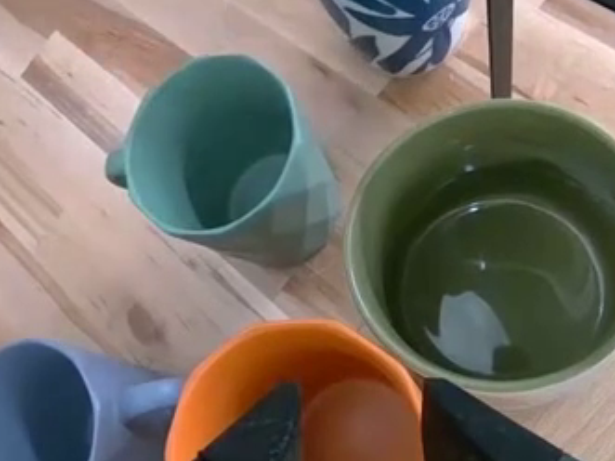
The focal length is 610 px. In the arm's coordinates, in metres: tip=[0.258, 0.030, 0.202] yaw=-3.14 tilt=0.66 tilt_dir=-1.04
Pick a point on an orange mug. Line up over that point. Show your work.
Orange mug: at (326, 452)
Spot straight below the gripper: (486, 417)
Gap right in the picture ~ -0.065 m
Gap up in the picture ~ -0.017 m
Picture right, in the arm's axes = (cos(yaw), sin(yaw)) = (cos(-3.14), sin(-3.14)) = (-1.000, -0.002)
Picture up, in the arm's axes = (-sin(yaw), cos(yaw)) = (0.002, -1.000)
Move = gap right * picture right + gap up * picture up = -0.065 * (-1.000, -0.002) + (-0.017) * (0.002, -1.000) = (0.065, 0.017) m
Target = tip + move = (0.258, 0.030) + (0.065, 0.017) = (0.323, 0.047) m
Distance to move = sqrt(0.065**2 + 0.017**2) = 0.067 m
Lined up before moving (within 0.02 m)? 0.067 >= 0.02, so no
